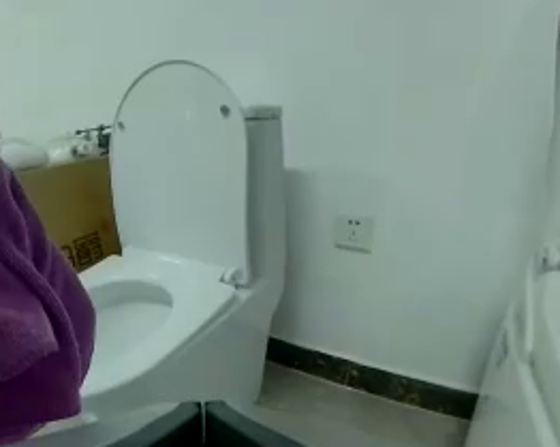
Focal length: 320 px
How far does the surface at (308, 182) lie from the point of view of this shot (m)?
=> 0.755
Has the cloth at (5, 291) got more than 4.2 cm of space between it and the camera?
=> Yep.
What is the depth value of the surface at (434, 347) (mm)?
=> 722
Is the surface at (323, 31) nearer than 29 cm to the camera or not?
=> Nope.
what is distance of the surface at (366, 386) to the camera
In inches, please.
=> 32.6
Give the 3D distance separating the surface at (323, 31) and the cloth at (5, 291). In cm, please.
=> 72.9
